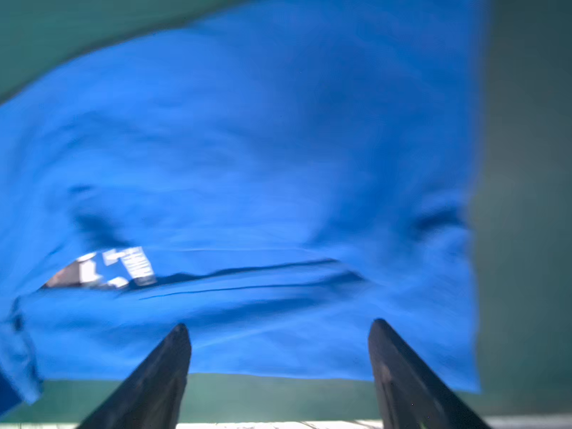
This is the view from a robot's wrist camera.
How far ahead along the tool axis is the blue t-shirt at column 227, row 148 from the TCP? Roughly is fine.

about 8 centimeters

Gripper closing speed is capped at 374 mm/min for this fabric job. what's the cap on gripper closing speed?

The gripper closing speed is capped at 374 mm/min.

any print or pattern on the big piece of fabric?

no, plain solid color with creases

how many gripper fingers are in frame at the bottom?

There are two gripper fingers.

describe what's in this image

A wrinkled blue cloth garment with white tags showing in a fold lies on a dark green surface, with dark gripper fingers at the bottom edge.

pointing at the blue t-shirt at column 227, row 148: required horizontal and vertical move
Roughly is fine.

3 centimeters to the left, then 5 centimeters up

